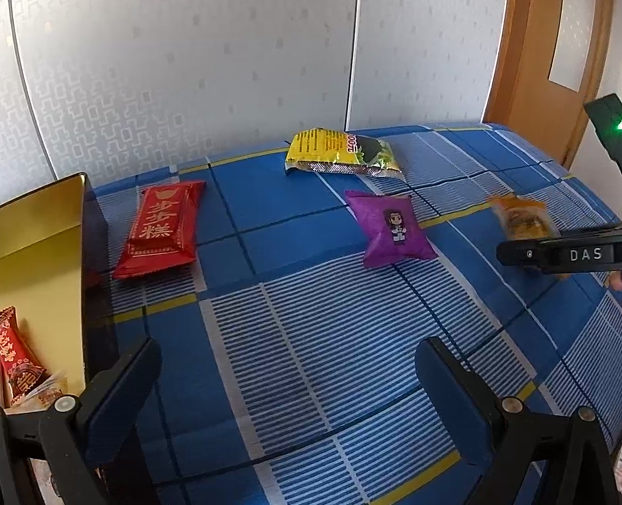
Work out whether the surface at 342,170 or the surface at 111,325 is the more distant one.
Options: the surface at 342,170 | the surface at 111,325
the surface at 342,170

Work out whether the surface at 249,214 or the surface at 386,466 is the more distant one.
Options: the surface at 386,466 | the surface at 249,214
the surface at 249,214

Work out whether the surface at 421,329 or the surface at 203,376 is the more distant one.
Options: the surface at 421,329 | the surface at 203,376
the surface at 421,329

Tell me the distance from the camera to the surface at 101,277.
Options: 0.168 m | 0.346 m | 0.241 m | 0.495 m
0.168 m

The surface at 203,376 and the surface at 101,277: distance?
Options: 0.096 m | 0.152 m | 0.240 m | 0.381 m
0.096 m

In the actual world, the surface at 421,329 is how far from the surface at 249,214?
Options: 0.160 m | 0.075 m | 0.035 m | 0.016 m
0.160 m

